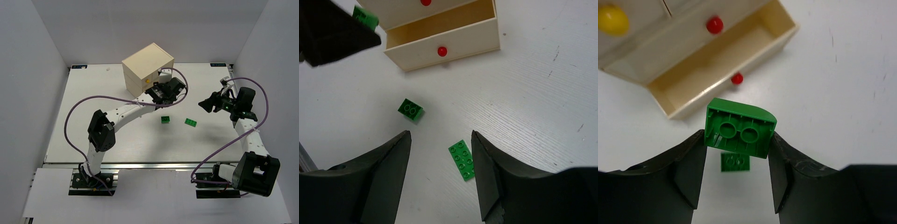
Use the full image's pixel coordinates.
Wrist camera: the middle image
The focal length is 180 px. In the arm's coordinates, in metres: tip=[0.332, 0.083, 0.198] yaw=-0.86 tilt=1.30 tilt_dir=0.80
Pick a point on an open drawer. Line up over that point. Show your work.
Open drawer: at (472, 44)
Going straight down, the gripper lands at: (479, 164)
Gap right in the picture: about 0.006 m (measured parallel to the ground, though from here the point appears left of the landing spot)
Gap up in the picture: about 0.220 m
Picture right, in the arm's axes = (cos(yaw), sin(yaw)) = (cos(-0.86), sin(-0.86)) = (0.652, -0.758)
Picture up, in the arm's axes = (-sin(yaw), cos(yaw)) = (0.758, 0.652)
Move = gap right * picture right + gap up * picture up = 0.006 * (0.652, -0.758) + 0.220 * (0.758, 0.652) = (0.171, 0.139) m
New position = tip + move = (0.332, 0.083) + (0.171, 0.139) = (0.503, 0.222) m
Distance to move = sqrt(0.171^2 + 0.139^2) = 0.220 m
Lined up before moving (within 0.02 m)? 0.220 >= 0.02, so no
